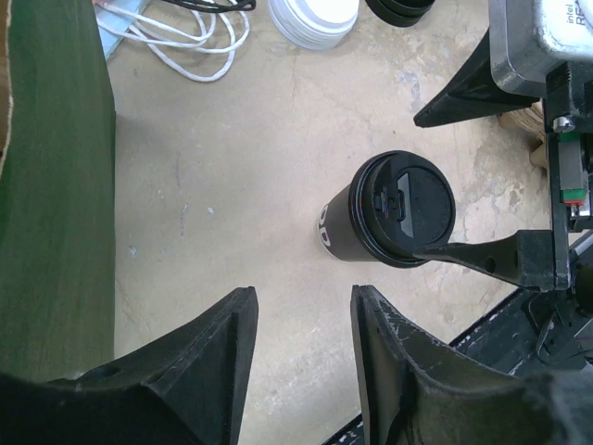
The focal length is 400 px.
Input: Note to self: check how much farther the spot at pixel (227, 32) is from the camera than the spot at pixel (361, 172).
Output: 10.8 centimeters
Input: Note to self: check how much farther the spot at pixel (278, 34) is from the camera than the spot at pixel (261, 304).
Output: 5.5 centimeters
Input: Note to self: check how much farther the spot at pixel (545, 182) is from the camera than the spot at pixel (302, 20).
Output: 12.1 centimeters
